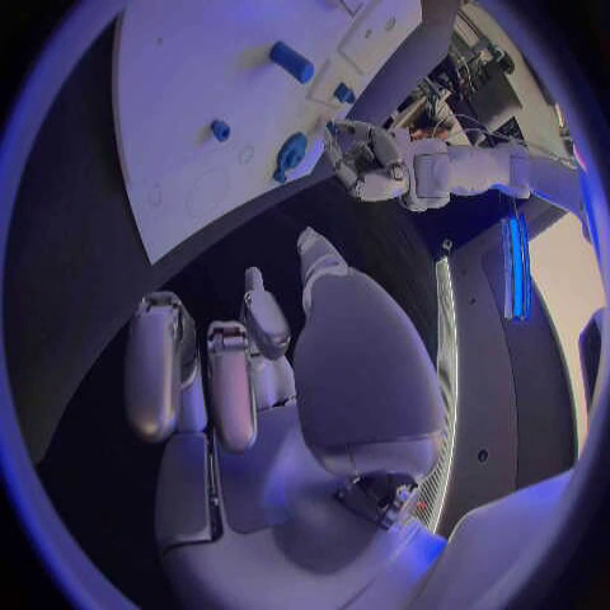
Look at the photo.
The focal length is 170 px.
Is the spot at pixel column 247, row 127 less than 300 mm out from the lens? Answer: yes
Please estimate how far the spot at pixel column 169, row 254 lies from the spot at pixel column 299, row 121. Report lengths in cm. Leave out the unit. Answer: 25.0
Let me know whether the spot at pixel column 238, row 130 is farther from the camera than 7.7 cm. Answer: yes
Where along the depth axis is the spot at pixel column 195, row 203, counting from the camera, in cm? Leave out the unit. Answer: 16.9
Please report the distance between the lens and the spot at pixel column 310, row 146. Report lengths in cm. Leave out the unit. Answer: 28.6
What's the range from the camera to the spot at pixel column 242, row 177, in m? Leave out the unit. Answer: 0.208
